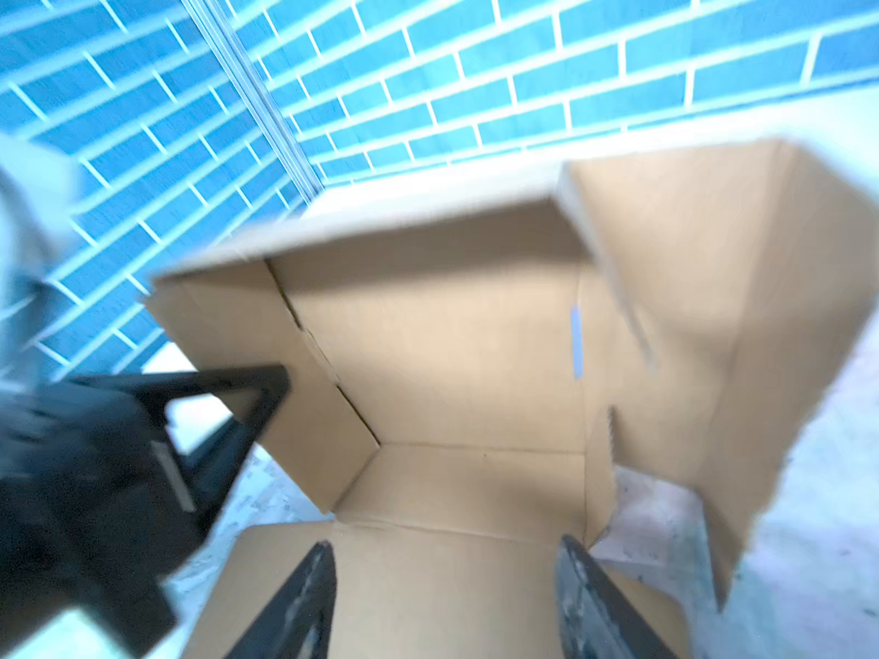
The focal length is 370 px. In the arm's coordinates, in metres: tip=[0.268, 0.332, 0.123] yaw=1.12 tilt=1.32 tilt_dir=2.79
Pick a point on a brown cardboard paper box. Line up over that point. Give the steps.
Brown cardboard paper box: pixel (669, 284)
Going straight down, the gripper lands at: (527, 651)
Gap right in the picture: about 0.087 m
Gap up in the picture: about 0.072 m
Picture right, in the arm's axes = (cos(yaw), sin(yaw)) = (cos(1.12), sin(1.12)) = (0.436, 0.900)
Picture up, in the arm's axes = (-sin(yaw), cos(yaw)) = (-0.900, 0.436)
Move = gap right * picture right + gap up * picture up = 0.087 * (0.436, 0.900) + 0.072 * (-0.900, 0.436) = (-0.027, 0.110) m
Goal = tip + move = (0.268, 0.332) + (-0.027, 0.110) = (0.241, 0.442) m
Length of the move = sqrt((-0.027)^2 + 0.110^2) = 0.113 m
Lined up to begin with (within 0.02 m)? 0.113 >= 0.02, so no
